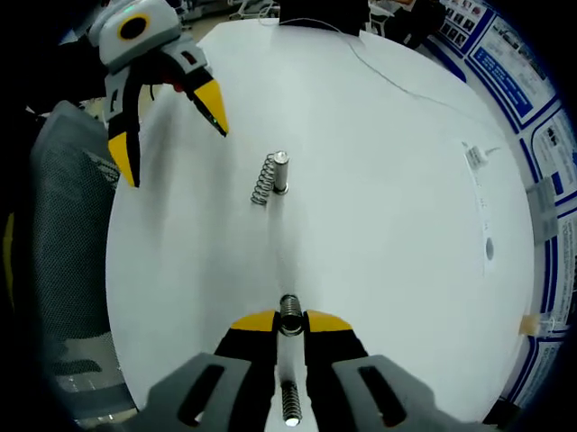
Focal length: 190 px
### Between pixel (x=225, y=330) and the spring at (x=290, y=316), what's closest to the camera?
The spring at (x=290, y=316)

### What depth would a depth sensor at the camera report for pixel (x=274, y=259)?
16.8 centimetres

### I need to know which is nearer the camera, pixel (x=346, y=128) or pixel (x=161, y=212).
Pixel (x=161, y=212)

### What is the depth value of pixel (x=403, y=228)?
18.5 centimetres

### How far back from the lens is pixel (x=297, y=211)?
18.0 centimetres

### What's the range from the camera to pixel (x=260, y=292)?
16.0 centimetres

